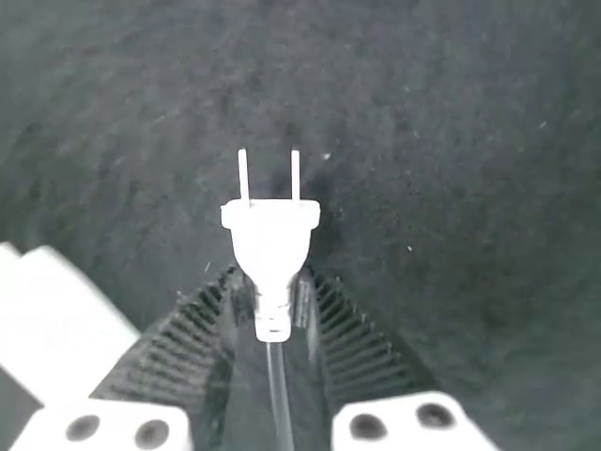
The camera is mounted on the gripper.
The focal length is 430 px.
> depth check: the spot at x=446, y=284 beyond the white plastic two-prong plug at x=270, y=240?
Yep
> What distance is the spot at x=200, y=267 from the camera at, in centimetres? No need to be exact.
14 cm
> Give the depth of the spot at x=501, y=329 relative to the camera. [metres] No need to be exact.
0.14 m
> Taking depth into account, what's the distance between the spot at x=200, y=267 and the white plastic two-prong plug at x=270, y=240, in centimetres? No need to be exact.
4 cm
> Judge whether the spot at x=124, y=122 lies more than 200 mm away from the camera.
Nope
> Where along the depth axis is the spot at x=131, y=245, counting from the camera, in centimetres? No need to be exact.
14 cm
